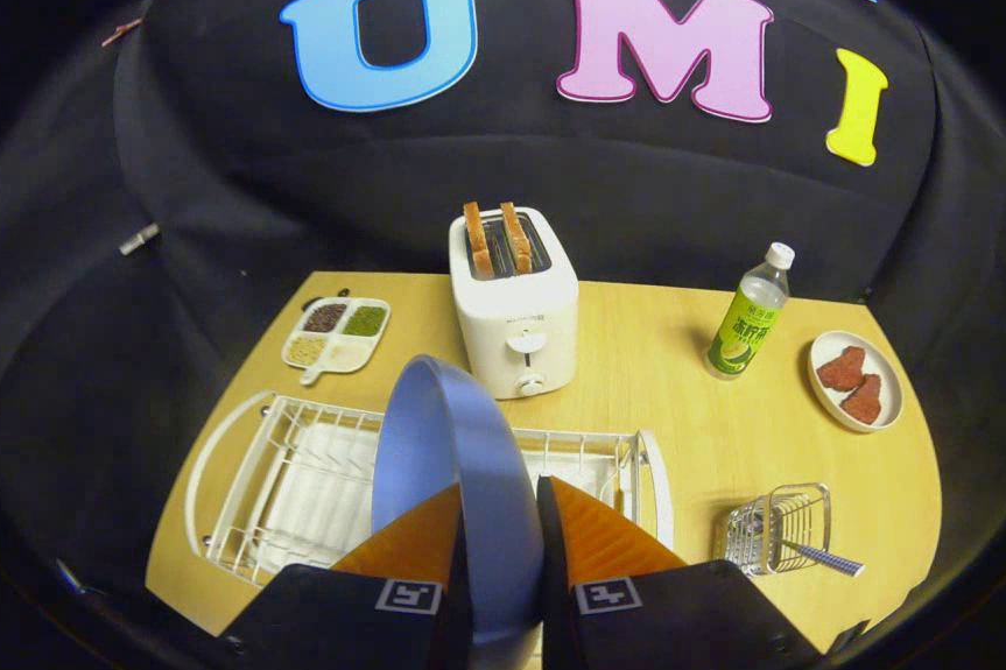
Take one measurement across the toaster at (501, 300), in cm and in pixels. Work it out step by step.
Actual size ~ 11.6 cm
Opposite edges: (455, 305), (579, 292)
Size in pixels = sqrt((579 - 455)**2 + (305 - 292)**2) = 125 px
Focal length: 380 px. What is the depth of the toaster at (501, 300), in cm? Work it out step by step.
Distance from the camera = focal length * actual size / size in pixels = 380 * 11.6 / 125 = 35.3 cm
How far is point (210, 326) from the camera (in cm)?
71.0
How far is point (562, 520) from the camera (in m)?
0.103
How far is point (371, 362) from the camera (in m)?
0.490
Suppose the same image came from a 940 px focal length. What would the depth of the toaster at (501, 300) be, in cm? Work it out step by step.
Distance from the camera = focal length * actual size / size in pixels = 940 * 11.6 / 125 = 87.2 cm
